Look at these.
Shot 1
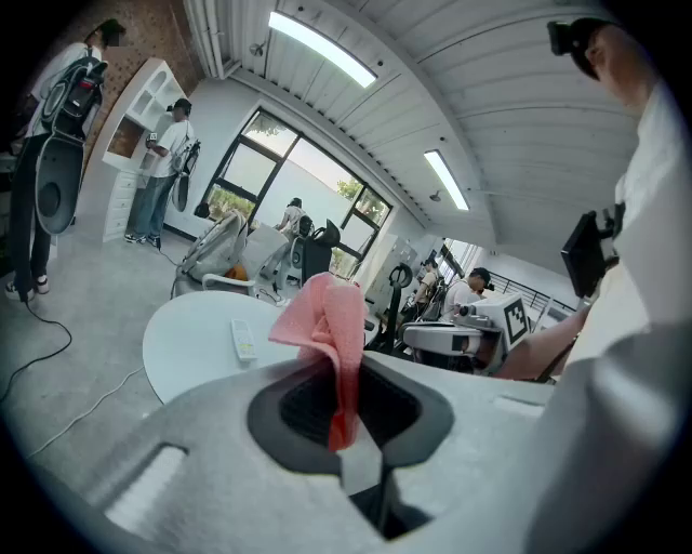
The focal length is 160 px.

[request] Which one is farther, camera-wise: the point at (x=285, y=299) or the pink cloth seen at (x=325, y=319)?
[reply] The point at (x=285, y=299) sits farther back.
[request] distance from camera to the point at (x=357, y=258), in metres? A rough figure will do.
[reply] Maybe 4.0 m.
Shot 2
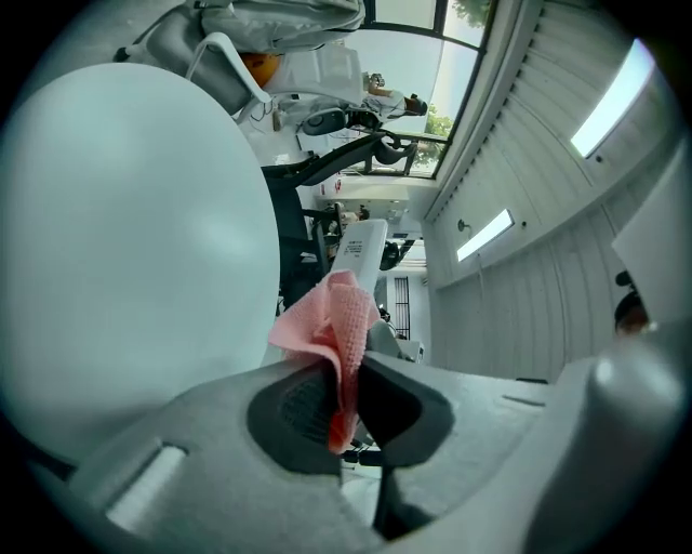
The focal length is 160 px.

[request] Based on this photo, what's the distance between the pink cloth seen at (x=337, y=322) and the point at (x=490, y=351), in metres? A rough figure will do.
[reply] About 3.4 m.
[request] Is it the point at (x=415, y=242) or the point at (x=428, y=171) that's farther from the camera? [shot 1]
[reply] The point at (x=415, y=242), it's more distant.
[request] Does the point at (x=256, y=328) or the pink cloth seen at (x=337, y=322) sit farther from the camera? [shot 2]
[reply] The point at (x=256, y=328) lies farther out.
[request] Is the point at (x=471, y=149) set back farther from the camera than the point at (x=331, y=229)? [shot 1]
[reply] Yes.
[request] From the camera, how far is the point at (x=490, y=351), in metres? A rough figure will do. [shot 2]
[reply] Close to 2.0 m.
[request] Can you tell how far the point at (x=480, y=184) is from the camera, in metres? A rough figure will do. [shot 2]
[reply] I'd say 2.1 m.
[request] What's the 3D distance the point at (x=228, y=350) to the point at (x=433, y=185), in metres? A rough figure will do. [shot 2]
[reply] My estimate is 4.3 m.
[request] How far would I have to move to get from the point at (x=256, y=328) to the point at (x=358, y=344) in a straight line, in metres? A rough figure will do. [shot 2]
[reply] I get 0.3 m.
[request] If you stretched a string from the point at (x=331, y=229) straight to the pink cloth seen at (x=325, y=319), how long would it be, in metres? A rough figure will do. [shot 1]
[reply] 1.0 m or so.
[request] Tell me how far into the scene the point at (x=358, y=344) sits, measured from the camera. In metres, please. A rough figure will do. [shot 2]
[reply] Depth: 0.1 m.
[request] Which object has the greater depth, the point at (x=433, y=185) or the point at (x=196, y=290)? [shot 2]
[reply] That would be the point at (x=433, y=185).
